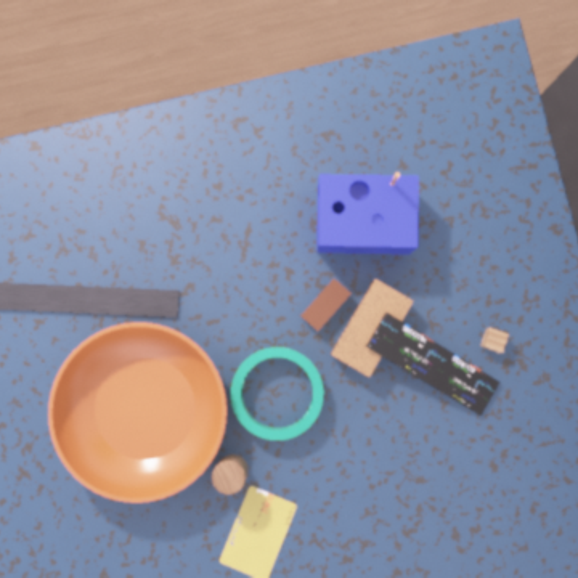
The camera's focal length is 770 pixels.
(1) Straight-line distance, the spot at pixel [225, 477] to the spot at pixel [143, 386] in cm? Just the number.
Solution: 13.4
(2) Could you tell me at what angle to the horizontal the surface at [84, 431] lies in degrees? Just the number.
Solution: 32
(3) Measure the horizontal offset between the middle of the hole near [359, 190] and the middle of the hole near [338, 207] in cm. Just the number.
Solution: 2.8
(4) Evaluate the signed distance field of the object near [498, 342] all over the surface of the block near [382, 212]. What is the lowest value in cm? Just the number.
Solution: 11.4
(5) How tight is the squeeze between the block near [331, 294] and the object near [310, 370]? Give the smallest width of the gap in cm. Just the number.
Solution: 3.0
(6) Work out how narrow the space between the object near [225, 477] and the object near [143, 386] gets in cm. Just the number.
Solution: 0.7
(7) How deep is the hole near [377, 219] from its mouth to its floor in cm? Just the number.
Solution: 0.5
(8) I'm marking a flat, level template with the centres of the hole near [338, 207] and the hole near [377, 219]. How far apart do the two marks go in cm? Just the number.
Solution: 4.2
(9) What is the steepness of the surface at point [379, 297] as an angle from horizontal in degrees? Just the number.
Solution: 1
